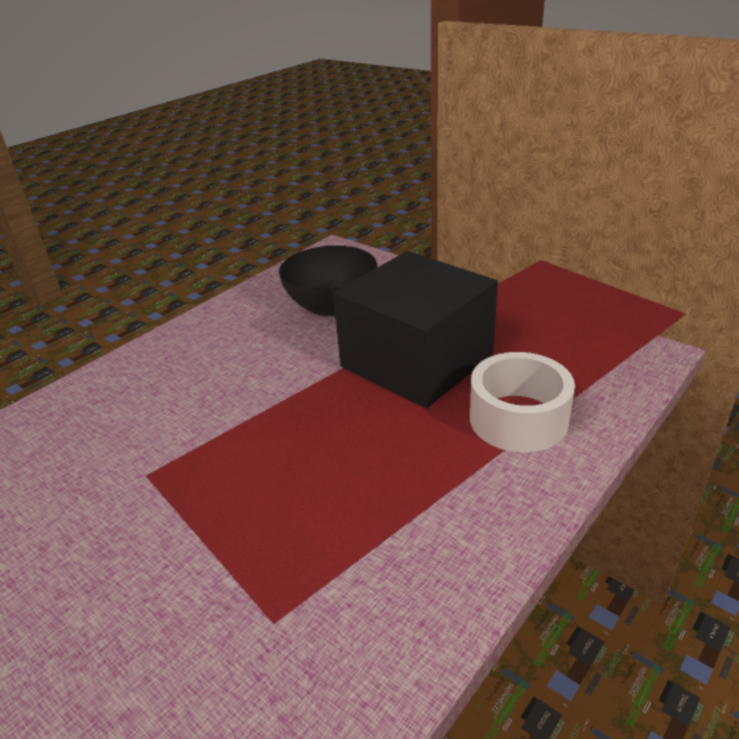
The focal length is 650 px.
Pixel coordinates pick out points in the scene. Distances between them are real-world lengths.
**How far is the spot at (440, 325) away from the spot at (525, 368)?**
0.103 meters.

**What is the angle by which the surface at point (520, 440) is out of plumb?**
0°.

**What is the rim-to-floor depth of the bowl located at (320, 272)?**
0.049 meters.

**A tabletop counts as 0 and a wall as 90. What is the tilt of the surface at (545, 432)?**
90°.

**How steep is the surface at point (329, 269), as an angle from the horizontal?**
57°.

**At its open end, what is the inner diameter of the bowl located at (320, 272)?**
0.122 meters.

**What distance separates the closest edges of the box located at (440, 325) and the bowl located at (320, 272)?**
0.047 meters.

